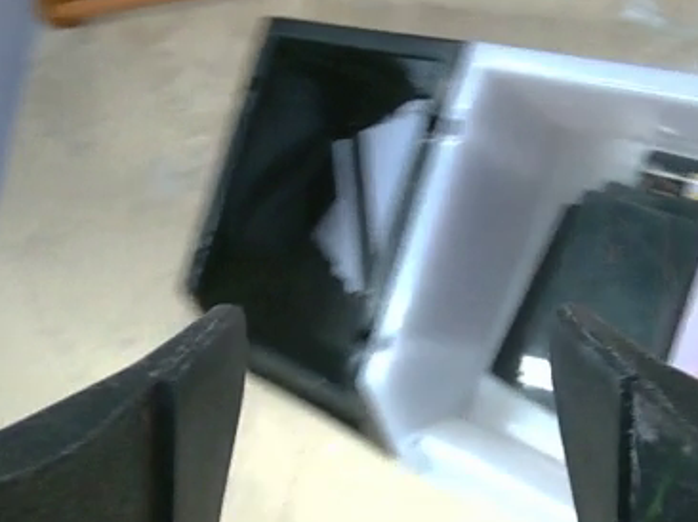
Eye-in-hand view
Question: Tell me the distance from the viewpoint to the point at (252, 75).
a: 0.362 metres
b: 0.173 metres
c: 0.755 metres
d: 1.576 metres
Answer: a

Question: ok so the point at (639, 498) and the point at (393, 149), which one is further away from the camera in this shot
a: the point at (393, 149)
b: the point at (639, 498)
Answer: a

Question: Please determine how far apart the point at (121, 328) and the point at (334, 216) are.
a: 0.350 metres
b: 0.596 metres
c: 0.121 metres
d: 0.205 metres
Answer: d

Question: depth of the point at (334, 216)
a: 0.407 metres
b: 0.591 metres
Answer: a

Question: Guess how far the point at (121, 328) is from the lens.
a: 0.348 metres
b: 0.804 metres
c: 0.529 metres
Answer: c

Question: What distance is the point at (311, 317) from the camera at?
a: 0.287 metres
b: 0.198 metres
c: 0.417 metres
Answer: c

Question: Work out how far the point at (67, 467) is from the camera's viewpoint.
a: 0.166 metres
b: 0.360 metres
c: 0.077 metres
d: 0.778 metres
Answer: c

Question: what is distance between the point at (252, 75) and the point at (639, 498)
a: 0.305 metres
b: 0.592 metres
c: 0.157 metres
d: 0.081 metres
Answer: a

